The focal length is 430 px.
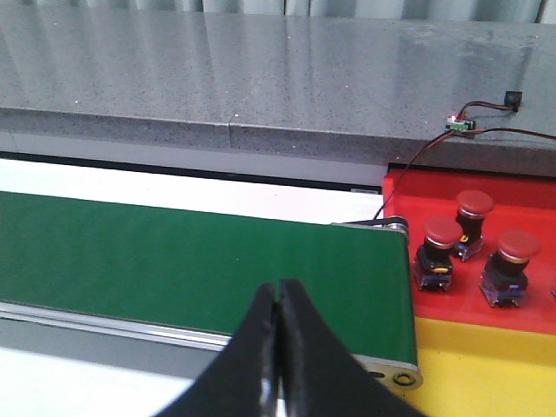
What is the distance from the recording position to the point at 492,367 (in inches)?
15.20

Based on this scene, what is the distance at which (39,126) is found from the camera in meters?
0.65

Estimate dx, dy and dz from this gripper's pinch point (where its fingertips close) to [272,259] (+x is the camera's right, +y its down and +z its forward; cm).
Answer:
(-0.6, 2.6, 29.2)

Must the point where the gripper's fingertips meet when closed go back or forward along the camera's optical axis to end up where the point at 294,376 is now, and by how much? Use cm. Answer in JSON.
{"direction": "back", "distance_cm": 4.1}

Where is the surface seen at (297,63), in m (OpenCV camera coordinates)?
(0.040, -0.246, 0.784)

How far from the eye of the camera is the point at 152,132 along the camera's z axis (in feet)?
2.01

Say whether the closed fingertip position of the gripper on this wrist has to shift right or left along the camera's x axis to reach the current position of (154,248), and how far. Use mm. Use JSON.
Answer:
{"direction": "left", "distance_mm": 123}

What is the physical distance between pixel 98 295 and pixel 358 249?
241mm

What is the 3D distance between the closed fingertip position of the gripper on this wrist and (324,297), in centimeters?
26.3

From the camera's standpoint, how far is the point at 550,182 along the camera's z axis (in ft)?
1.80

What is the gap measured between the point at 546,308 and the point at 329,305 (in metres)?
0.24

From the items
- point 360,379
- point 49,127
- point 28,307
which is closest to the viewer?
point 360,379

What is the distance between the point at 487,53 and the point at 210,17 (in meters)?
0.64

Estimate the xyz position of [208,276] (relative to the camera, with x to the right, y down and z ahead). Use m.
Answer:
(-0.062, 0.072, 0.392)

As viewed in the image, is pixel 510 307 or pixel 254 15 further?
pixel 254 15

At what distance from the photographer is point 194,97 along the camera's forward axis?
0.66 meters

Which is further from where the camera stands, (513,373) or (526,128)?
(526,128)

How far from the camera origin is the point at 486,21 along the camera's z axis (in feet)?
3.39

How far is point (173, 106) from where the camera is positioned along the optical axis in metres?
0.63

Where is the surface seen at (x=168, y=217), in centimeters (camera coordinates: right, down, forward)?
(-11.6, 2.1, 46.2)

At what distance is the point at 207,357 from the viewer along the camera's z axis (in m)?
0.40

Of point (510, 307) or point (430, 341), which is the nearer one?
point (430, 341)

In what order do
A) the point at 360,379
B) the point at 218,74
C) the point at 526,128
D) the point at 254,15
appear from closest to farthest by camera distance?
the point at 360,379 → the point at 526,128 → the point at 218,74 → the point at 254,15

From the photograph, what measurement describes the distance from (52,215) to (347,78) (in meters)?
0.49

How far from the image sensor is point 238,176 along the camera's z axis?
64.7 centimetres

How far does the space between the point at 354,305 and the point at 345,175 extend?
0.28m

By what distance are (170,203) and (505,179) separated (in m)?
0.45
